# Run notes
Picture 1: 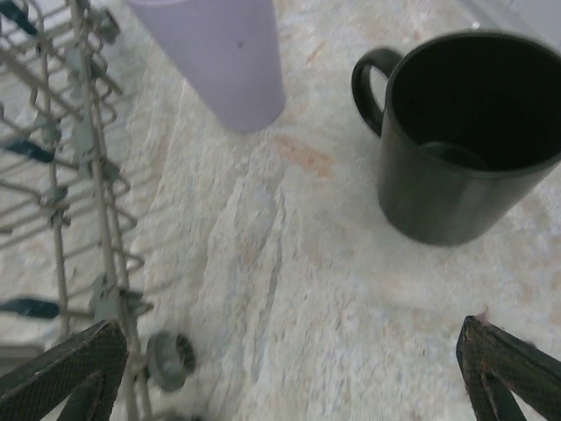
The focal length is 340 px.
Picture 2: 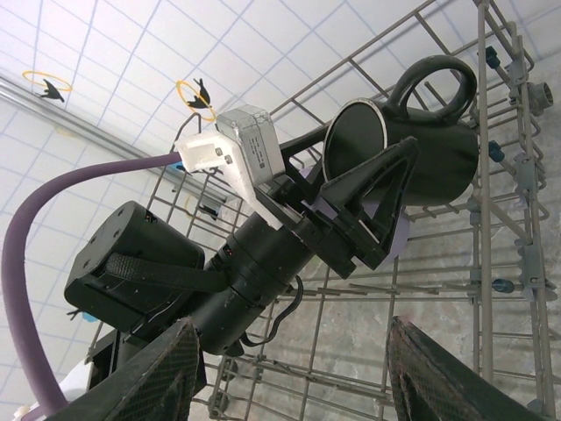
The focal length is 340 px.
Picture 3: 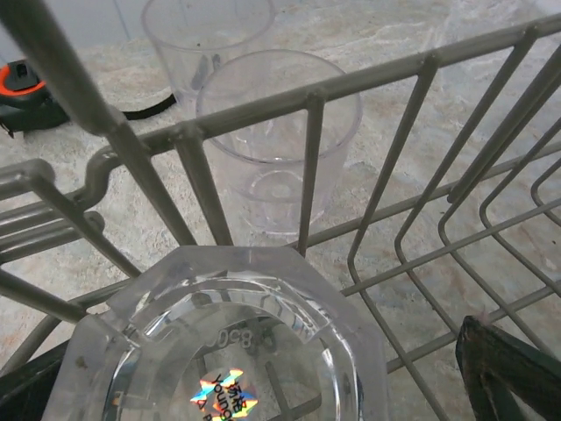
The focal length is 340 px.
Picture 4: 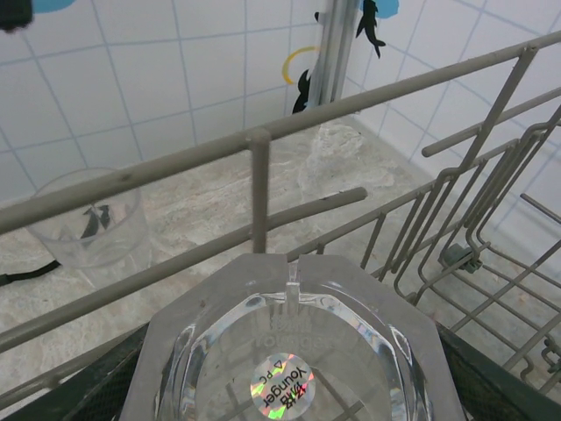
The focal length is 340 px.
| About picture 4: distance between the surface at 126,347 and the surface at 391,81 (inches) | 20 |
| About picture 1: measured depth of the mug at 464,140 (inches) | 9 |
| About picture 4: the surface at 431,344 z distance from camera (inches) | 3 |
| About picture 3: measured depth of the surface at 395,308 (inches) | 8 |
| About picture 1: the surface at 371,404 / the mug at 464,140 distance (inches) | 7 |
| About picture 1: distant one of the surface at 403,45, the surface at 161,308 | surface at 403,45 |
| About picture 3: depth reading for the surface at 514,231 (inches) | 9 |
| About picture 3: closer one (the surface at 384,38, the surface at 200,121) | surface at 200,121 |
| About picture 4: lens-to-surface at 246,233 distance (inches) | 4 |
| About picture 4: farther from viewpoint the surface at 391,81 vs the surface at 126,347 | surface at 391,81 |
